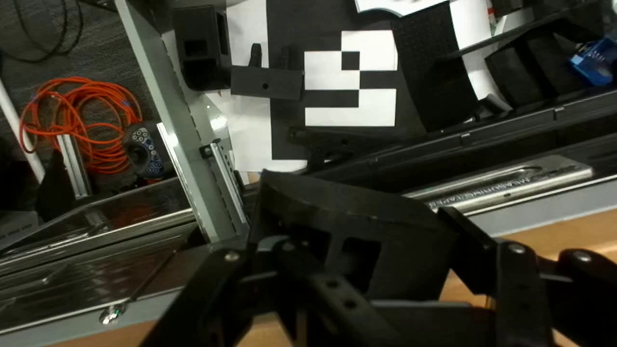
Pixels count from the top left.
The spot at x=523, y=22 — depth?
376 mm

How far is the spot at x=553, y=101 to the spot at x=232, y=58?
349 mm

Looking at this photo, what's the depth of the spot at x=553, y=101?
368 mm

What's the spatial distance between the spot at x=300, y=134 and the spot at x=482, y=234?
302 mm

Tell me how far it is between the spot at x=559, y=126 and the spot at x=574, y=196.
146 mm

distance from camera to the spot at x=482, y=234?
134 mm

